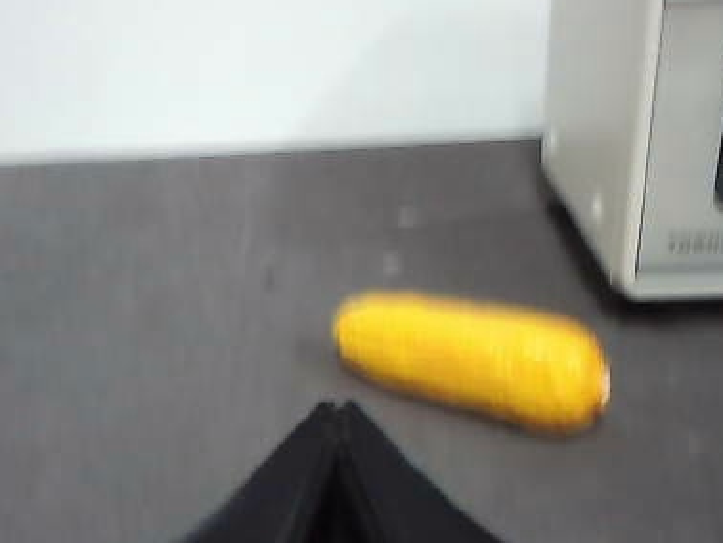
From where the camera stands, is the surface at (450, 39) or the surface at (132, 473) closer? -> the surface at (132, 473)
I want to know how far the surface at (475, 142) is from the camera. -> around 753 millimeters
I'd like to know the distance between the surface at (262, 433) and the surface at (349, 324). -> around 69 millimeters
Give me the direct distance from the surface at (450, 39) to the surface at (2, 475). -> around 524 millimeters
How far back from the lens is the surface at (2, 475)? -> around 364 millimeters
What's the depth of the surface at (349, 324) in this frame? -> around 421 millimeters
